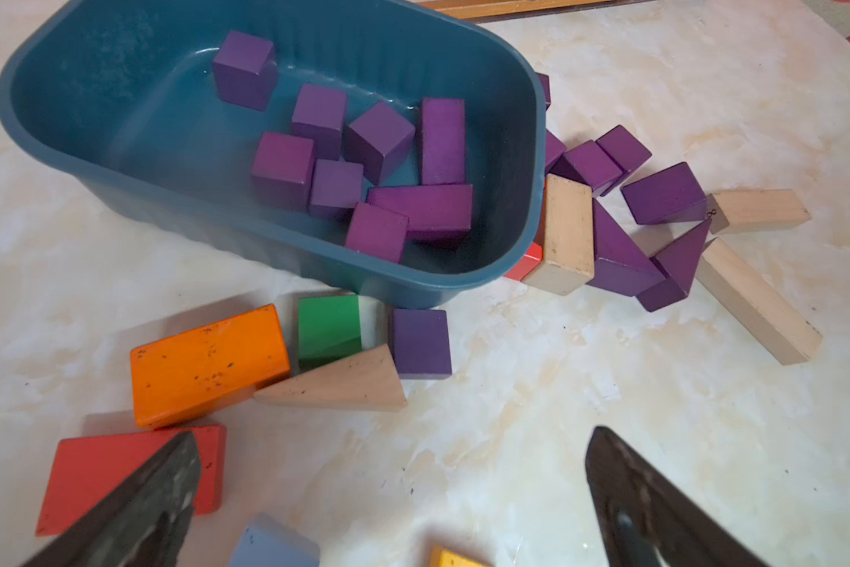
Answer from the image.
You're trying to reach the light-blue block located at (275, 553). Move left or right? Left.
You're trying to reach the purple brick located at (244, 64). Move left or right? Left.
You're trying to reach the teal storage bin located at (108, 105). Move left or right? Left.
Using the camera on my hand, how far up or down is the teal storage bin located at (108, 105) from where I point, in cm? Up by 4.9 cm.
Along the approach vector, what's the offset from the TCP to the light-blue block located at (275, 553), in cm? 0.8 cm.
how far till the fingertips are even with the purple brick located at (244, 64)
Answer in cm. 19.0 cm.
How far forward of the tool tip is the teal storage bin located at (108, 105), along the tool axis, in cm? 16.2 cm.
How much should the hand move up or down, in its own frame, to line up with the purple brick located at (244, 64), in cm? Up by 6.6 cm.
